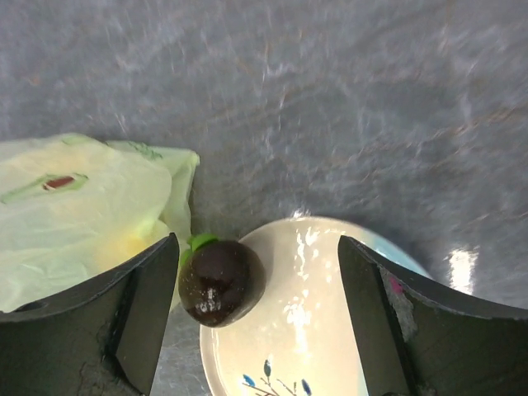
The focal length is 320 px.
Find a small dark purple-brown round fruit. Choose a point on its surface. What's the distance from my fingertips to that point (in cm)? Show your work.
Where the fingertips would meet: pixel (258, 243), depth ≈ 14.9 cm
Small dark purple-brown round fruit: pixel (223, 276), depth ≈ 22.2 cm
Forward = object depth - fingertip depth = 22.2 - 14.9 = 7.3 cm
Right of the fingertips ≈ -2.5 cm
Down from the fingertips ≈ 3.3 cm
Distance = √(forward² + right² + down²) = √(7.3² + (-2.5)² + 3.3²) = 8.4 cm
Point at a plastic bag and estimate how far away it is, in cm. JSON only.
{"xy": [87, 202], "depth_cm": 21.9}
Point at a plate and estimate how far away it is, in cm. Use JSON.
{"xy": [292, 346], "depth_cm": 25.6}
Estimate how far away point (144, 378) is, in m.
0.105
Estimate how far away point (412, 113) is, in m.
0.229
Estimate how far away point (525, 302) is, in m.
0.198
